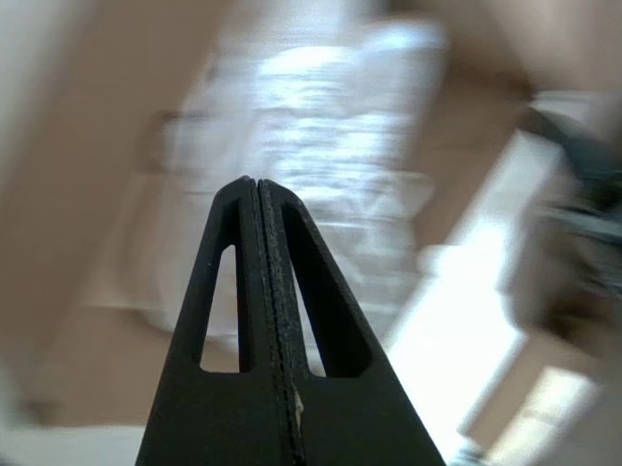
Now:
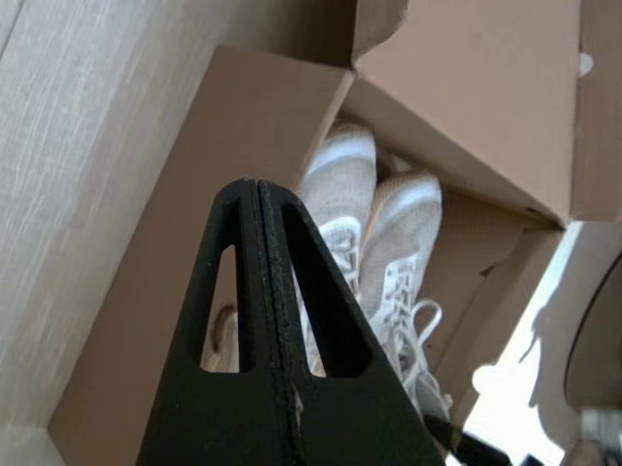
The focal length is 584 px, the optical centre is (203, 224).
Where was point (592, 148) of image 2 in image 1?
[602, 20]
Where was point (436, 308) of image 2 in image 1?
[418, 192]
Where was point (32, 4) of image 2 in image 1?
out of view
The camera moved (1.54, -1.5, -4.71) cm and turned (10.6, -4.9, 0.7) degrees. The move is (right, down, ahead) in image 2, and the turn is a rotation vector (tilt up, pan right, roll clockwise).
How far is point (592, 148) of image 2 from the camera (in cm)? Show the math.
Same point in image 1: (602, 20)
Lens distortion: small
Without the rotation = (602, 20) rotated by (-10.6, 4.9, -0.7) degrees = (656, 121)
Parallax in x = 656 − 592 = 64 px
Pixels from centre = 656 − 203 = 453 px
Depth = (focal length × move right − pixels from centre × move ahead) ÷ parallax = (584 × 1.54 − 453 × (-4.71)) ÷ 64 = (899.36 − (-2133.63)) ÷ 64 = 3032.99 ÷ 64 = 47.4 cm
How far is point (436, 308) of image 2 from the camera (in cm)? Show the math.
Same point in image 1: (418, 192)
Lens distortion: small
Without the rotation = (418, 192) rotated by (-10.6, 4.9, -0.7) degrees = (479, 298)
Parallax in x = 479 − 436 = 43 px
Pixels from centre = 479 − 203 = 276 px
Depth = (focal length × move right − pixels from centre × move ahead) ÷ parallax = (584 × 1.54 − 276 × (-4.71)) ÷ 43 = (899.36 − (-1299.96)) ÷ 43 = 2199.32 ÷ 43 = 51.1 cm
